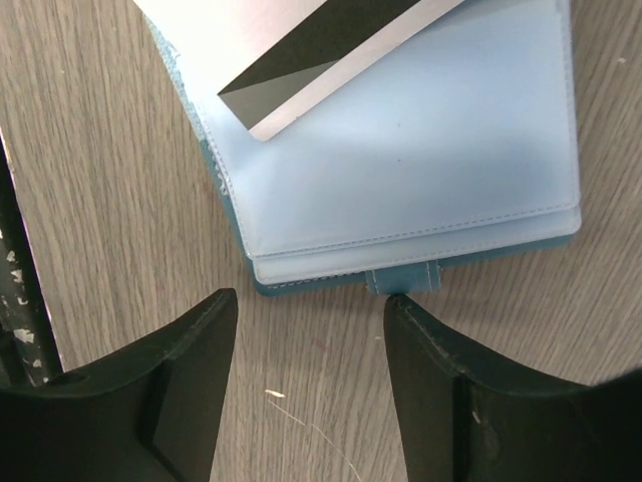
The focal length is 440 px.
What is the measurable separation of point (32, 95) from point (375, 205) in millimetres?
110

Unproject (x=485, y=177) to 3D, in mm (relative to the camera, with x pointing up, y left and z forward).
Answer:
(16, -42, 112)

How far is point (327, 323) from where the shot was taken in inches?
6.45

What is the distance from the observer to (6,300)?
0.173 metres

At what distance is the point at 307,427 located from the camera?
0.194m

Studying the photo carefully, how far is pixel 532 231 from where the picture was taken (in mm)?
116

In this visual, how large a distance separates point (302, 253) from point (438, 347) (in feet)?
0.160

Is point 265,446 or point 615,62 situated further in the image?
point 265,446

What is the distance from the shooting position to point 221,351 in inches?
4.87

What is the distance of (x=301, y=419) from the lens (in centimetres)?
19.2

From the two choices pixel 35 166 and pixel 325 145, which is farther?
pixel 35 166

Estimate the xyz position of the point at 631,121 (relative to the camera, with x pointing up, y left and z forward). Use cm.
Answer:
(3.3, -8.5, 12.0)

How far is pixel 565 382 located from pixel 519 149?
0.059m

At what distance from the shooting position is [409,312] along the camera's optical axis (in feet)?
0.386

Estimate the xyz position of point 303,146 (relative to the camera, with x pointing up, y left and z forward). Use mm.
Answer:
(25, 5, 115)

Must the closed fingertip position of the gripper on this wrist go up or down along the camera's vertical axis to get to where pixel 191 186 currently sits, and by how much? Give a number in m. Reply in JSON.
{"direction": "up", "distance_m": 0.038}

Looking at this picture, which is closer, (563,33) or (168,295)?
(563,33)

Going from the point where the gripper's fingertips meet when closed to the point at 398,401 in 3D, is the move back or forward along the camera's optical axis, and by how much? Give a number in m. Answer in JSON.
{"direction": "back", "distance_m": 0.027}

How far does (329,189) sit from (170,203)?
0.195 ft

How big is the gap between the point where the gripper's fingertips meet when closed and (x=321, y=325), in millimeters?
21

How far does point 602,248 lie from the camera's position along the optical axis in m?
0.139

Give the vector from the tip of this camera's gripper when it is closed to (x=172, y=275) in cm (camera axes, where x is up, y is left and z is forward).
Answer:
(0.7, 5.0, 1.0)

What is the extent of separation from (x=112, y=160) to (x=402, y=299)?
4.02 inches

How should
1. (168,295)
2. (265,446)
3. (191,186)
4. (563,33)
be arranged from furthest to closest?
(265,446)
(168,295)
(191,186)
(563,33)

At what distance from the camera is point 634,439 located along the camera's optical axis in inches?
1.48

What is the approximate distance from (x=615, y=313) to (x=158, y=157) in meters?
0.163

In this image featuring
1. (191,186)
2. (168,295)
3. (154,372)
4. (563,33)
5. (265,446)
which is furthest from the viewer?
(265,446)
